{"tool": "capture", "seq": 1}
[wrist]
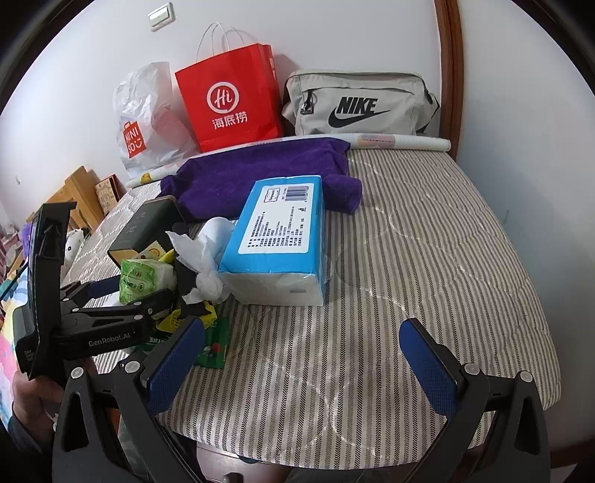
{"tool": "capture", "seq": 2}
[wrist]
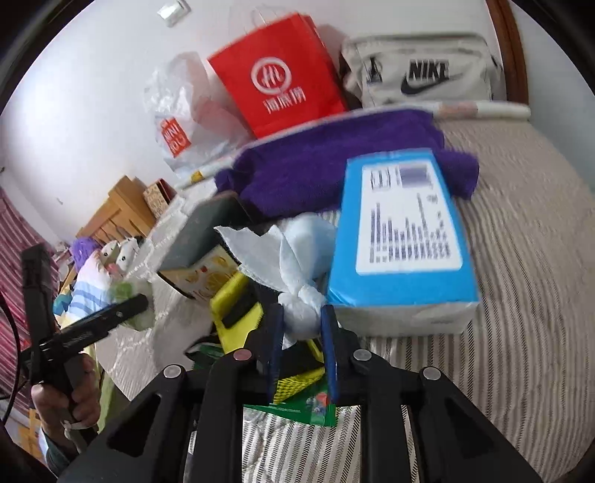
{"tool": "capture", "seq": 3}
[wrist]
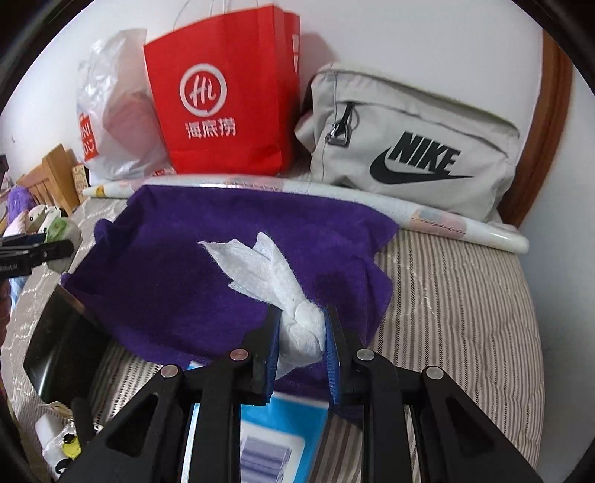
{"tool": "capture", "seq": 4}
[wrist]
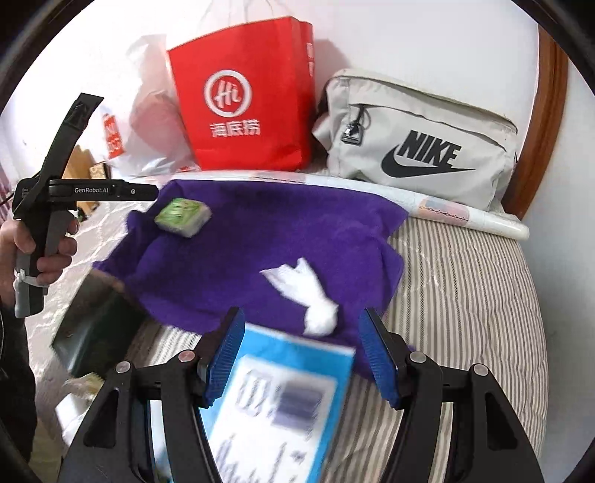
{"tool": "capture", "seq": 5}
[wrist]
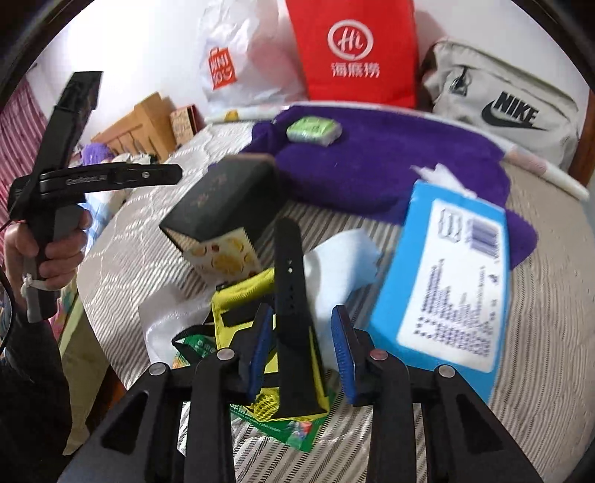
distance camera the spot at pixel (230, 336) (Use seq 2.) roughly 17.3cm
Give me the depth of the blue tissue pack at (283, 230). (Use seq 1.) roughly 21.3cm
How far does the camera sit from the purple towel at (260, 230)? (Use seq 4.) roughly 29.3cm
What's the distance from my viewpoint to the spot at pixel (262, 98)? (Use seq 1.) roughly 44.2cm
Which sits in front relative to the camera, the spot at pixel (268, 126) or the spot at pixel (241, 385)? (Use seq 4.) the spot at pixel (241, 385)
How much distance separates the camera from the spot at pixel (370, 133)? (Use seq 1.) roughly 44.1cm
